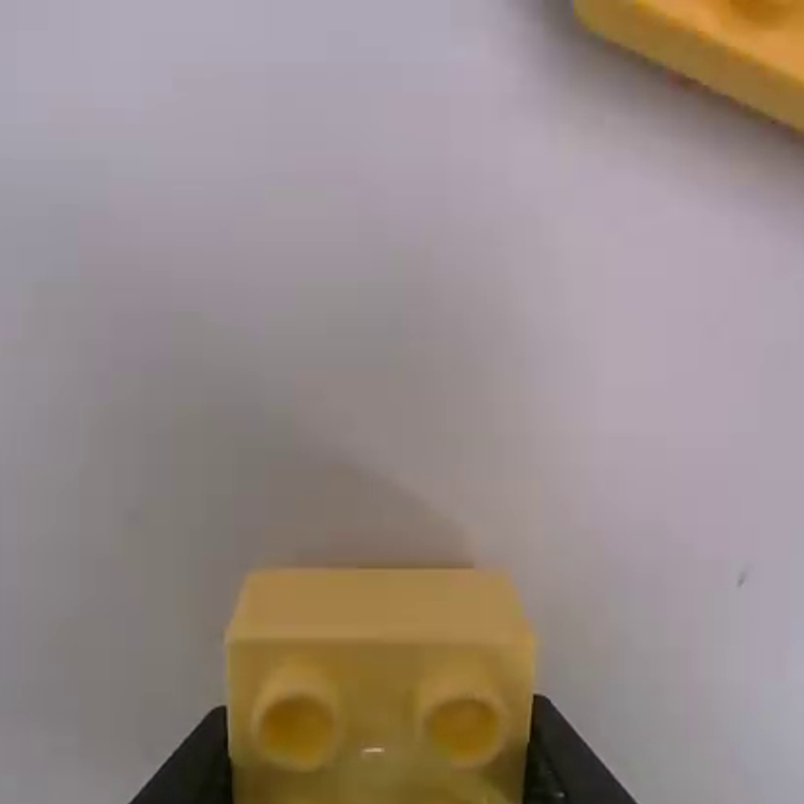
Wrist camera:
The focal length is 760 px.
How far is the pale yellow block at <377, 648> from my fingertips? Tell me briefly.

Distance is 0.9 in.

